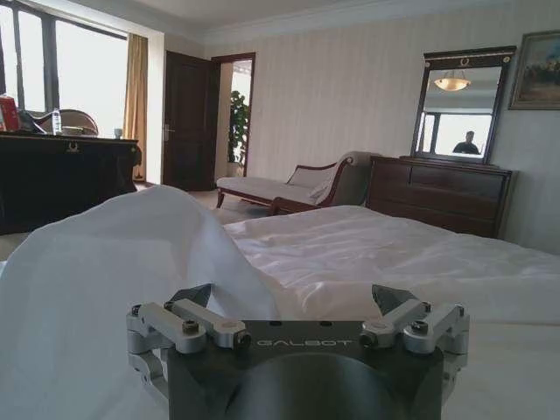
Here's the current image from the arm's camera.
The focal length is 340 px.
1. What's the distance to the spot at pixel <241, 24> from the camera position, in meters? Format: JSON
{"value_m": 4.60}
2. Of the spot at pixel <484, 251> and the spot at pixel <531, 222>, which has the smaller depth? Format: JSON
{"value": "spot at pixel <484, 251>"}
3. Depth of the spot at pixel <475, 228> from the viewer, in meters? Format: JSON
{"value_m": 2.68}
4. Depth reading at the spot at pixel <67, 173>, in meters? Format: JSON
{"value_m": 2.90}
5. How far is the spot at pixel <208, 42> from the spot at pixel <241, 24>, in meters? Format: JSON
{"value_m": 0.69}
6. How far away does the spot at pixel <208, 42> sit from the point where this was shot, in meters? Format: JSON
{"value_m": 5.04}
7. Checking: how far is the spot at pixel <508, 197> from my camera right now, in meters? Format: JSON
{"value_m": 2.91}
